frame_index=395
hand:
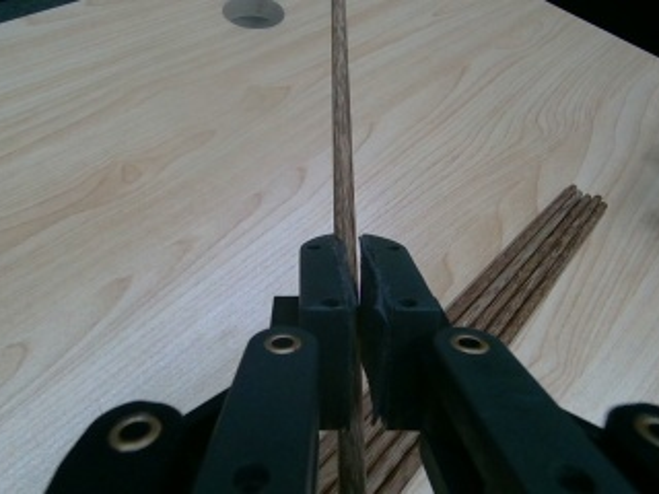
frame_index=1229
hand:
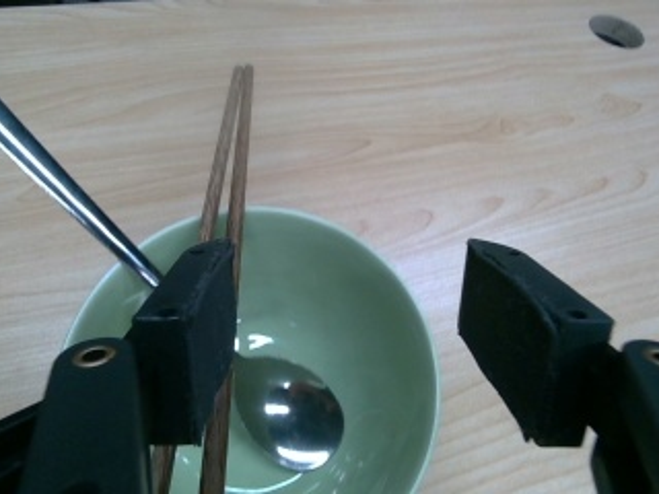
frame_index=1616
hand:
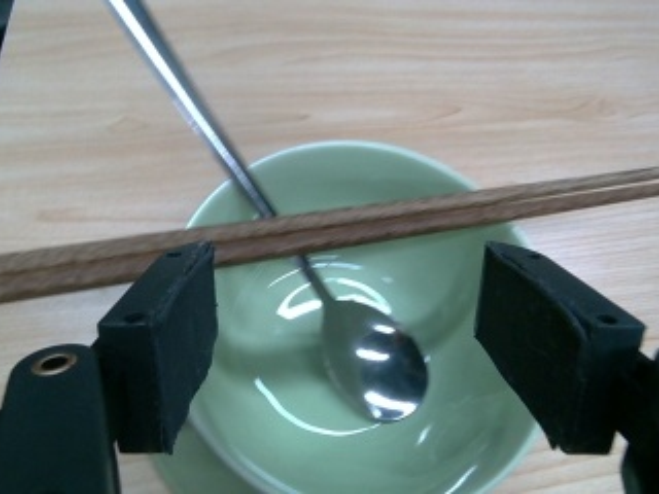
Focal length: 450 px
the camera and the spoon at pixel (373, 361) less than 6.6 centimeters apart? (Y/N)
N
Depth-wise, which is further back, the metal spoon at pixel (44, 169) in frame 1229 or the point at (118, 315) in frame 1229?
I think the point at (118, 315) in frame 1229.
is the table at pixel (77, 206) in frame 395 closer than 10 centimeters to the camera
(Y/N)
N
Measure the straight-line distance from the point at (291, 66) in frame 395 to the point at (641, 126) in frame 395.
Around 26.3 centimeters.
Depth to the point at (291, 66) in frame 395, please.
Depth: 32.2 centimeters.
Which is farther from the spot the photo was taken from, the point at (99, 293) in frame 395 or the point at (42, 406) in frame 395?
I think the point at (99, 293) in frame 395.
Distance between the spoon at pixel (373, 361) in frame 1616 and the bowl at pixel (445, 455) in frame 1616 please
Looks like 3.8 centimeters.
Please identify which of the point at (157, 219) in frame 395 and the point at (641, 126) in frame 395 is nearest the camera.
That would be the point at (157, 219) in frame 395.
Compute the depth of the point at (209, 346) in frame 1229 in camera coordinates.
Roughly 8.0 centimeters.
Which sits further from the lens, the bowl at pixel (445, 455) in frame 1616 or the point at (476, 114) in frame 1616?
The point at (476, 114) in frame 1616 sits farther back.
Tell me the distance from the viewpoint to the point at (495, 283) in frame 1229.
Estimated at 9.1 centimeters.
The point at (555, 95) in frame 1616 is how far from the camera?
Its depth is about 30.7 centimeters.
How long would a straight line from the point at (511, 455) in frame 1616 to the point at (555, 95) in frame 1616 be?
Straight line: 26.5 centimeters.
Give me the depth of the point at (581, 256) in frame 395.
25.9 centimeters or so.
